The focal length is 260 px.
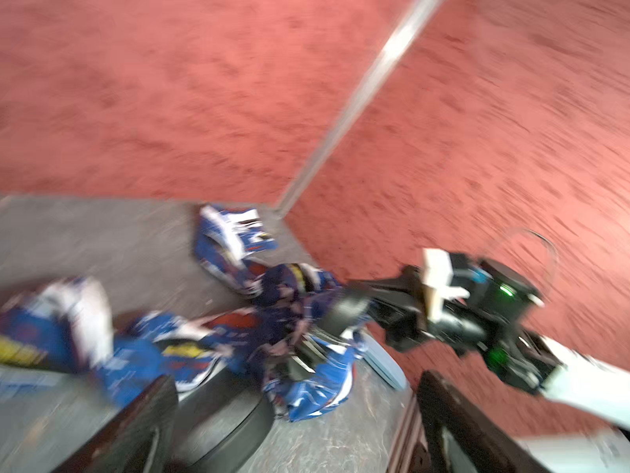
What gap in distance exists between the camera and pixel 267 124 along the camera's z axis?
69.8 cm

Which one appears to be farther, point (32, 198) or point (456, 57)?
point (456, 57)

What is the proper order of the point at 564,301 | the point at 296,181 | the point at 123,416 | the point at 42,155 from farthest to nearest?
the point at 296,181
the point at 564,301
the point at 42,155
the point at 123,416

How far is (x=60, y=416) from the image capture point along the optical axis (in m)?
0.275

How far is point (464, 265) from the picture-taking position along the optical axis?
312 mm

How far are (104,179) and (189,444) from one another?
0.475 metres

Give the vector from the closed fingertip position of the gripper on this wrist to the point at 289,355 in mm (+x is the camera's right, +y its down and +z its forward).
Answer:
(-26, 90, 238)

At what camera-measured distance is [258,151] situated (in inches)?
29.45

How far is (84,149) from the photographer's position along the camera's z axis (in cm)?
44.3

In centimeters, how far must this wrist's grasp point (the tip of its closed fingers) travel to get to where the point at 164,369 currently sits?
31.9

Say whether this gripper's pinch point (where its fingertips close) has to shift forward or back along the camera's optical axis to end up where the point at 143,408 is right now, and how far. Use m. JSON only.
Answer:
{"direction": "back", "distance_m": 0.022}

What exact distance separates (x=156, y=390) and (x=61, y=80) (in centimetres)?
49.8

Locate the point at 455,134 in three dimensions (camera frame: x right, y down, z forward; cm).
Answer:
(38.5, -26.5, 75.9)

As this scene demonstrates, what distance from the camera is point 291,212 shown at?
1039 millimetres

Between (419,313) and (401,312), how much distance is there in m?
0.023

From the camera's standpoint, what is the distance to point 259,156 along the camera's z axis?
0.766 meters

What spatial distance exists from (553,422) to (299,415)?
2.362 ft

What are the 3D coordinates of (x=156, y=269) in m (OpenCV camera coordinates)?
(-0.299, 0.057, 0.481)

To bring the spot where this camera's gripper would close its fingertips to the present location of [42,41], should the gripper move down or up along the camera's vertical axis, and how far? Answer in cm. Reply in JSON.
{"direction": "up", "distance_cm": 28.8}

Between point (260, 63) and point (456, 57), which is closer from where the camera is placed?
point (260, 63)

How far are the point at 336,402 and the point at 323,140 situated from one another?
762 mm

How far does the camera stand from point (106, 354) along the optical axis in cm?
29.1

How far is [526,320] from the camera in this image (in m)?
0.705

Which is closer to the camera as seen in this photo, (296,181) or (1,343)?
(1,343)

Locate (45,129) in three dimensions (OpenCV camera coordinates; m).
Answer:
(-0.424, -0.157, 0.388)

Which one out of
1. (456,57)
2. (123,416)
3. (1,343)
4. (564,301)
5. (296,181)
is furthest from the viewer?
(296,181)

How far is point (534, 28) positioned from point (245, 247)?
0.859 m
